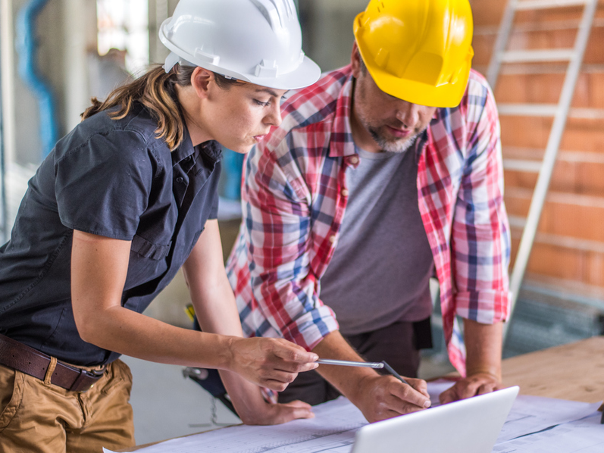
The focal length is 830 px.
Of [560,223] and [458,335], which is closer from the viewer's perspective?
[458,335]

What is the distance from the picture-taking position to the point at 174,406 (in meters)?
4.02

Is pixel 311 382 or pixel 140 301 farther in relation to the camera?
pixel 311 382

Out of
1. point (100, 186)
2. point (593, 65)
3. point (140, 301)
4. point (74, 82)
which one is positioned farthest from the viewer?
point (74, 82)

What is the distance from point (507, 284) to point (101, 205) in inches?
38.3

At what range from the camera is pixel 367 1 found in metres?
5.35

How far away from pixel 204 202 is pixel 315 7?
4159 millimetres

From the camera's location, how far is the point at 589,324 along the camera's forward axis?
3.79 m

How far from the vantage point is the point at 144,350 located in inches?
49.2

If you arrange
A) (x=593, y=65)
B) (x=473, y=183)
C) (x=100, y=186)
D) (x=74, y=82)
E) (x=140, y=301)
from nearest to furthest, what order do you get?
(x=100, y=186) → (x=140, y=301) → (x=473, y=183) → (x=593, y=65) → (x=74, y=82)

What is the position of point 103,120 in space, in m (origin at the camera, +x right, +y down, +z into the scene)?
(-0.30, -0.16, 1.31)

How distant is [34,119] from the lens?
4564 mm

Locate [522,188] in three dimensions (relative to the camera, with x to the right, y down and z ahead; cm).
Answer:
(118, -21, 440)

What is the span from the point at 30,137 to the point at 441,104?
11.1ft

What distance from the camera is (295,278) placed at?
1.74m

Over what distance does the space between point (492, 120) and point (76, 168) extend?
0.97 metres

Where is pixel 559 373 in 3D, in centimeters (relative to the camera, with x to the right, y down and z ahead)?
(58, 33, 182)

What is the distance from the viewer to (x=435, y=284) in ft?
12.9

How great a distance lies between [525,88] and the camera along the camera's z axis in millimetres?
4359

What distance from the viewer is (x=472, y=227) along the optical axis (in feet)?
6.06

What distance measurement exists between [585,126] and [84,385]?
317cm

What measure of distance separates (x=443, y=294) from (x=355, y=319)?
9.8 inches

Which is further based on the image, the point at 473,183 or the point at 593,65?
the point at 593,65
